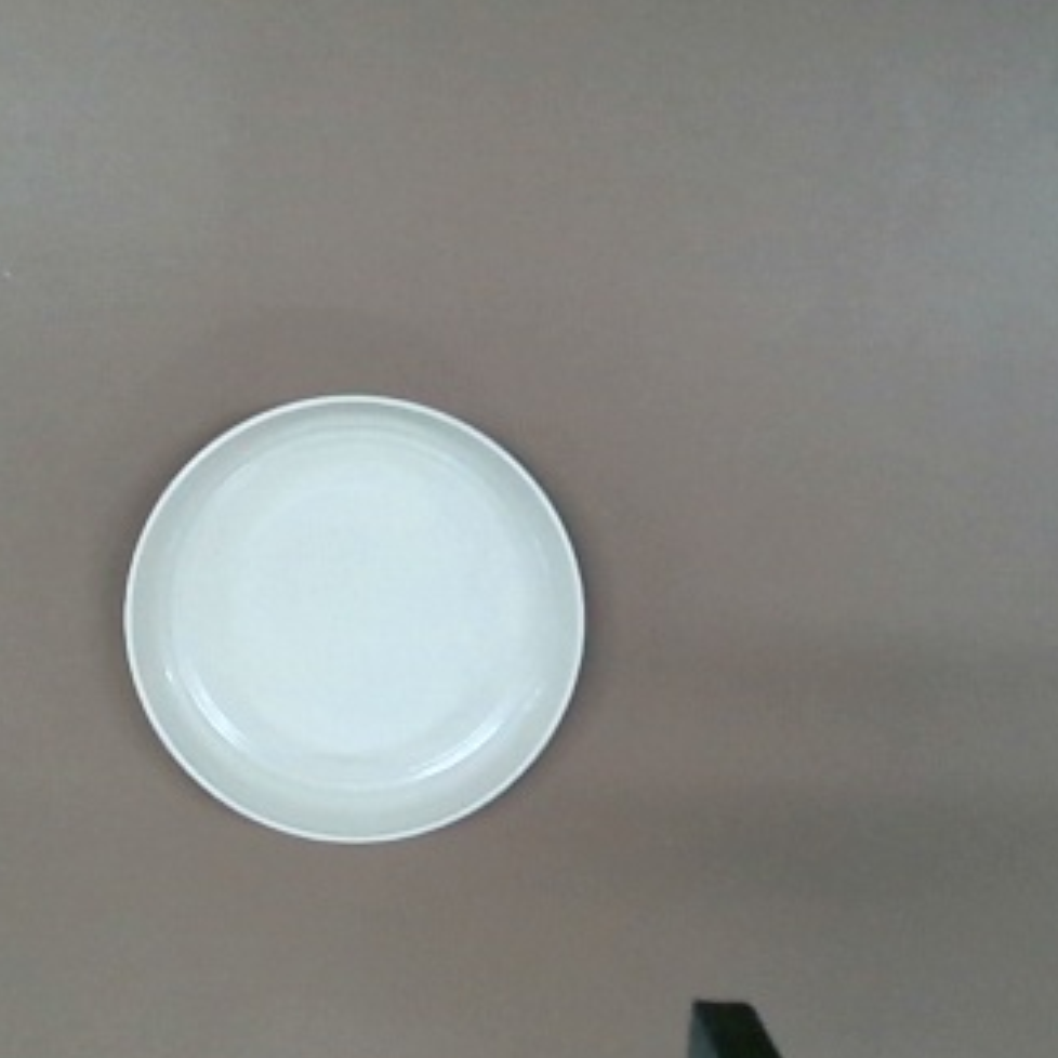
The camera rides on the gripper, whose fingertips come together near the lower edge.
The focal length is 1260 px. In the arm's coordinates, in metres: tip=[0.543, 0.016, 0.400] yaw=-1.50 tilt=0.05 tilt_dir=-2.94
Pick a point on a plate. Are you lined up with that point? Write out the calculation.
Plate: at (352, 598)
Where the gripper would land: (374, 558)
Offset right in the image ~ -0.010 m
Offset up in the image ~ -0.018 m
Image right, in the arm's axes = (cos(yaw), sin(yaw)) = (cos(-1.50), sin(-1.50)) = (0.071, -0.997)
Image up, in the arm's axes = (-sin(yaw), cos(yaw)) = (0.997, 0.071)
Move = offset right * image right + offset up * image up = -0.010 * (0.071, -0.997) + (-0.018) * (0.997, 0.071) = (-0.019, 0.009) m
New position = tip + move = (0.543, 0.016) + (-0.019, 0.009) = (0.524, 0.025) m
Length of the move = sqrt((-0.019)**2 + 0.009**2) = 0.021 m
Lined up (within 0.02 m)? 0.021 >= 0.02, so no
